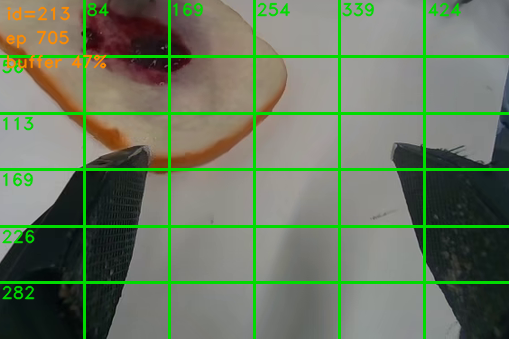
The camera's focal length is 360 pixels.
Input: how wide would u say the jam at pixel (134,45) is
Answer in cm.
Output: 5.2 cm.
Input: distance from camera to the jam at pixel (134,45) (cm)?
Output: 17.0 cm.
